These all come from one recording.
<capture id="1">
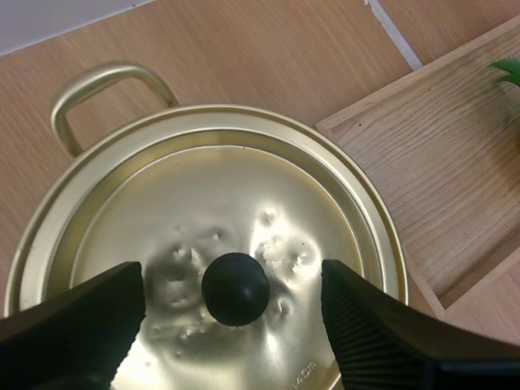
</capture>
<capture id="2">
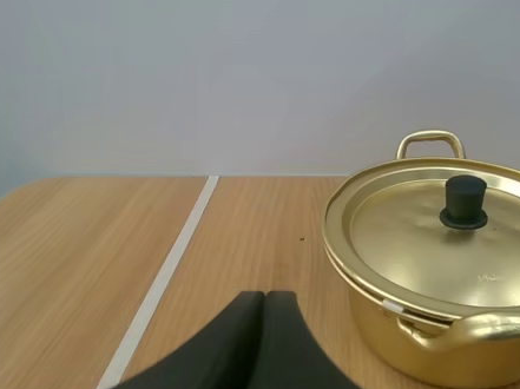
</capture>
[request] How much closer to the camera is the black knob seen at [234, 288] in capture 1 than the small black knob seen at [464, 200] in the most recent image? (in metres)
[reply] 0.148m
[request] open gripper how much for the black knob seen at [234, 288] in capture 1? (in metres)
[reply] 0.025m
